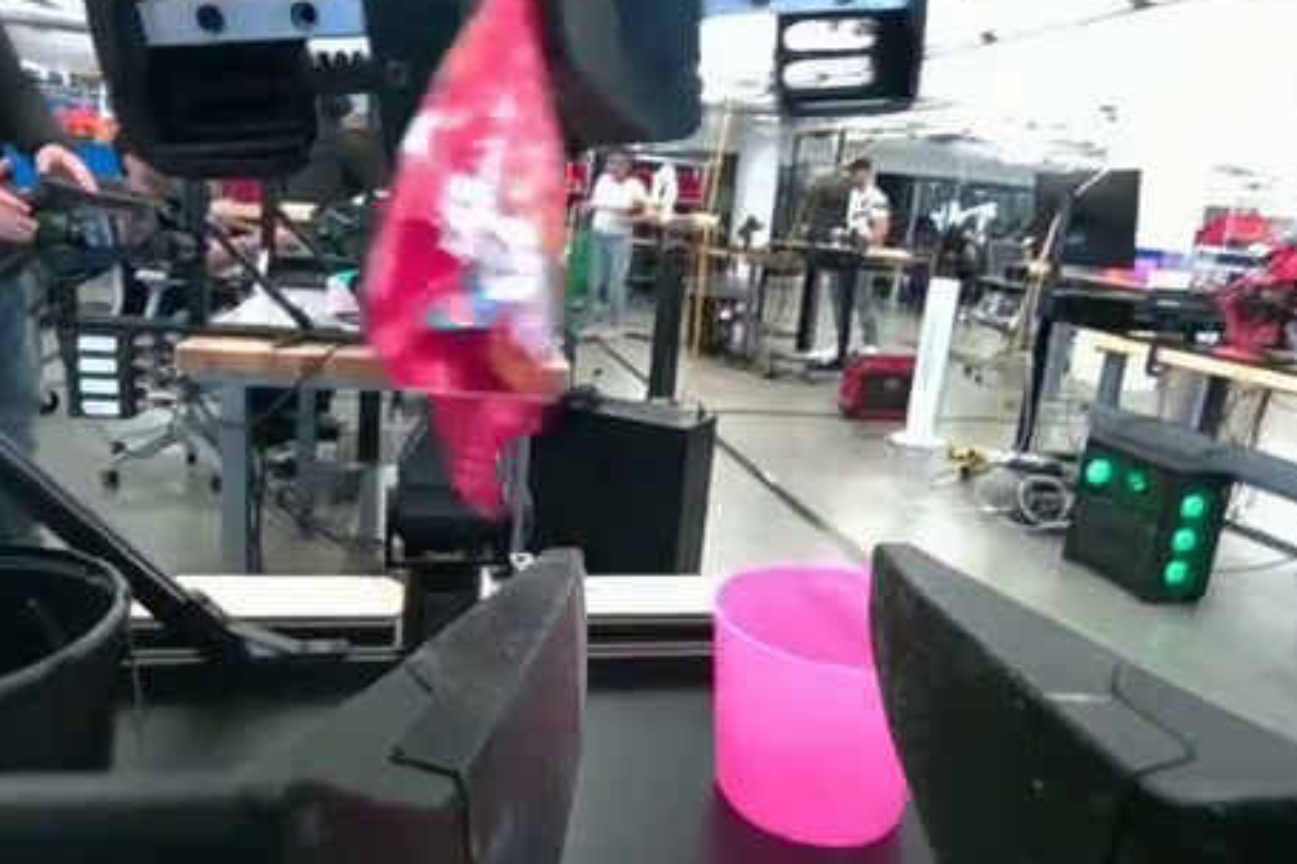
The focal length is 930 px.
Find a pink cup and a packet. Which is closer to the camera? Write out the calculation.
Pink cup: at (805, 705), depth ≈ 48.5 cm
Packet: at (468, 220), depth ≈ 10.8 cm
Comparison: 10.8 < 48.5
Closer: packet
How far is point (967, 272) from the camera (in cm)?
529.2
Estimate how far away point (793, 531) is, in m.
3.63
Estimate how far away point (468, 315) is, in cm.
10.9
